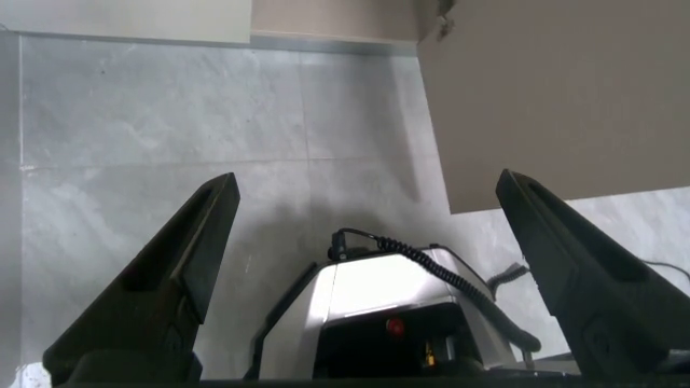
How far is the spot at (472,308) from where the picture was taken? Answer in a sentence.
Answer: Looking through the camera, the spot at (472,308) is about 64.2 centimeters away.
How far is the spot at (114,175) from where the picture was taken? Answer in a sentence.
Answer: Looking through the camera, the spot at (114,175) is about 72.9 centimeters away.
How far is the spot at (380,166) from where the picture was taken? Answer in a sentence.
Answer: Looking through the camera, the spot at (380,166) is about 89.3 centimeters away.
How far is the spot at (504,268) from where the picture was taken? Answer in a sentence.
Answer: Looking through the camera, the spot at (504,268) is about 95.6 centimeters away.
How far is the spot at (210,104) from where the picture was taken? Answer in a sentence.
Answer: Looking through the camera, the spot at (210,104) is about 79.9 centimeters away.
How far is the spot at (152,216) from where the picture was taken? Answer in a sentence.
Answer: Looking through the camera, the spot at (152,216) is about 74.0 centimeters away.
